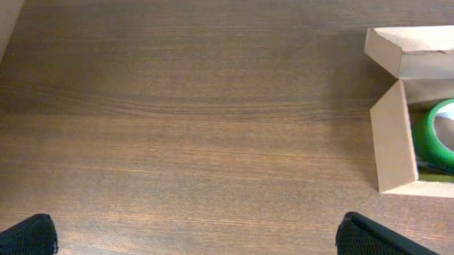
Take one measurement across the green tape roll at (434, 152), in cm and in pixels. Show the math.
Physical span ≈ 9.1 cm
Edges: (449, 100), (449, 167)
Apparent span = 167 - 100 = 67 px
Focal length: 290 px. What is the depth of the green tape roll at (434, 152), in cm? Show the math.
Depth = focal length × physical span / apparent span = 290 × 9.1 / 67 = 39.4 cm
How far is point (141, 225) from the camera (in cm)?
45.7
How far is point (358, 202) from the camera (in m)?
0.417
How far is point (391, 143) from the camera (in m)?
0.385
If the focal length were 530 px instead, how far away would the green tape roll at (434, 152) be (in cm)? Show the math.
Depth = focal length × physical span / apparent span = 530 × 9.1 / 67 = 72.0 cm
